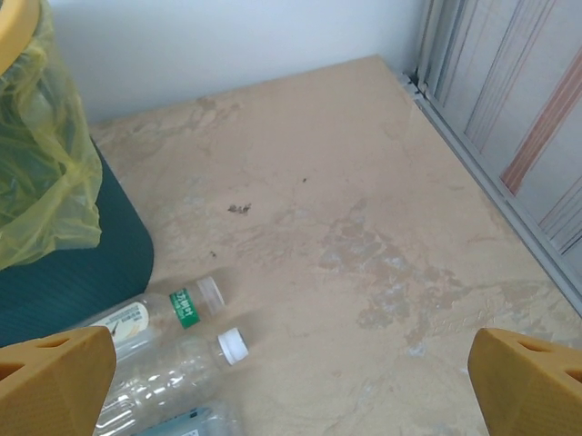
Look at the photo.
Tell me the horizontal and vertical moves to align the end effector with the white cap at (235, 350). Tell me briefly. Correction is 5 centimetres to the left and 19 centimetres down.
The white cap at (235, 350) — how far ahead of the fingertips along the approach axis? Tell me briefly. I'd say 18 centimetres.
